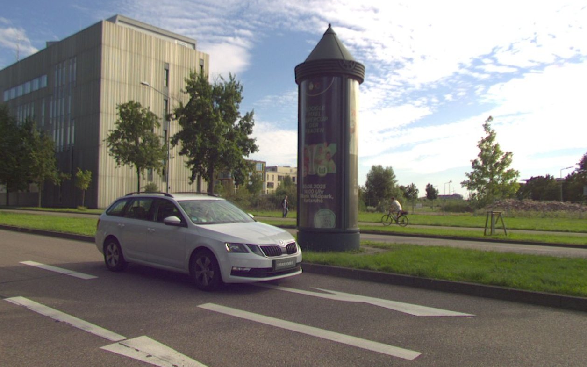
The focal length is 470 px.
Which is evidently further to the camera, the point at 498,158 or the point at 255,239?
the point at 498,158

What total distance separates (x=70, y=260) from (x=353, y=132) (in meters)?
7.10

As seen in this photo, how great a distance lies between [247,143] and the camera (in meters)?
33.5

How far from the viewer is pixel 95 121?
192ft

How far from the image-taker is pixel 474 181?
21.8m

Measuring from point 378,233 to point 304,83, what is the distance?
538 inches

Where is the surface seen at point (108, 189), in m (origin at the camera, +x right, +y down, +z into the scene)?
(-23.66, 0.72, 58.42)

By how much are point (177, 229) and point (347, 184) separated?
4.53 meters

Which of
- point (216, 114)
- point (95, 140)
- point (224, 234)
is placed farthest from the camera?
point (95, 140)

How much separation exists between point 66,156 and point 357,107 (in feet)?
202

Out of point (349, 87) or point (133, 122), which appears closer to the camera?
point (349, 87)

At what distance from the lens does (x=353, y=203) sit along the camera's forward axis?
10981 mm

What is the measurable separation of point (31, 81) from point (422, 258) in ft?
258

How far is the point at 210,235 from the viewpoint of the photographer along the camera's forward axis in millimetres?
7101

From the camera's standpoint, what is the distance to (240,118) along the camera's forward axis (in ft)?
117

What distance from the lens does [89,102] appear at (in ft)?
196

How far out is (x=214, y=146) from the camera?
32.5m

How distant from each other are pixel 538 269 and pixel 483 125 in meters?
15.2

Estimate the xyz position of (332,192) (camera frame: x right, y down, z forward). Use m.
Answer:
(0.88, 0.20, 10.71)

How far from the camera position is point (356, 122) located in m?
11.2

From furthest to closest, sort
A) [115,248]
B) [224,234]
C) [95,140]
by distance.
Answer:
[95,140]
[115,248]
[224,234]

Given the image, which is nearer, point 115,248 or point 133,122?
point 115,248

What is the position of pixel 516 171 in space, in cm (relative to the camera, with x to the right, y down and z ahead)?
(975, -52, 2098)
